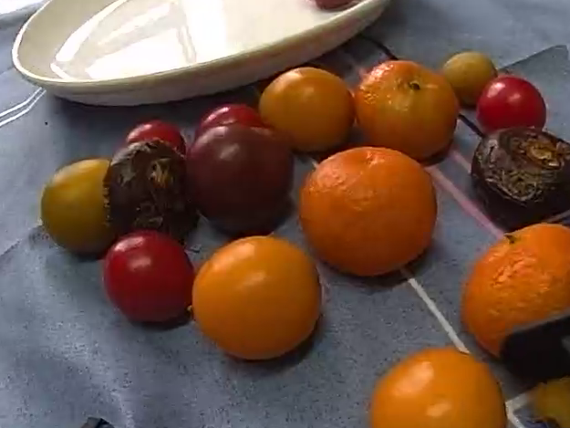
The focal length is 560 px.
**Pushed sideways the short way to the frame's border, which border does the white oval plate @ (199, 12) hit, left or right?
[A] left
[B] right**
[A]

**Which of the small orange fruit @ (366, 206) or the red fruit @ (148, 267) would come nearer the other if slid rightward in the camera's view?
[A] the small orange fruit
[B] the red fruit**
[B]

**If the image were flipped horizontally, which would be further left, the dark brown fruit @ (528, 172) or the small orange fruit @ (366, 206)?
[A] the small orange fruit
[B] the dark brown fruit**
[B]

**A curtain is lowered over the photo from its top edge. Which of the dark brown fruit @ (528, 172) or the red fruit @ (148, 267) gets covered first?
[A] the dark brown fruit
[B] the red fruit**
[A]

